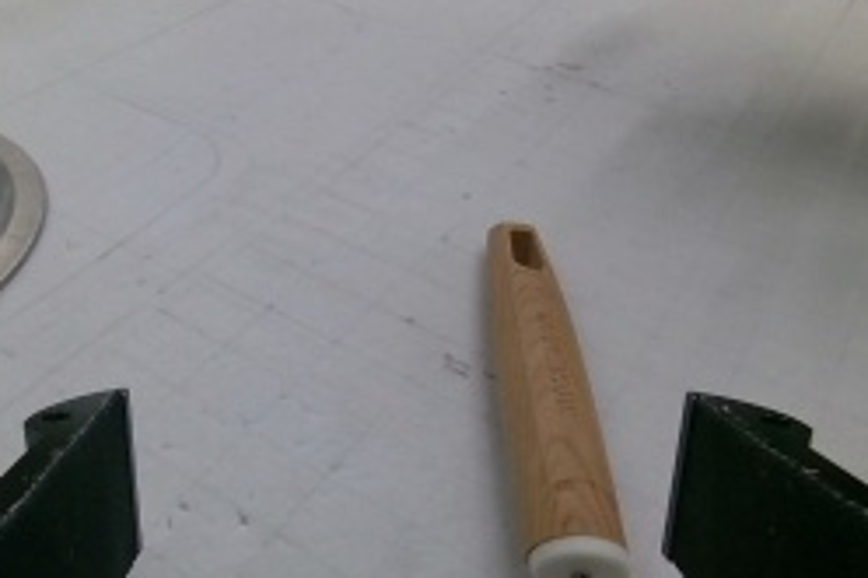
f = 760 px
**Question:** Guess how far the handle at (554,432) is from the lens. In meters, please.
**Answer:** 0.170 meters

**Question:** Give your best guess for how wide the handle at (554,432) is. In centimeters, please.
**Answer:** 2.1 centimeters

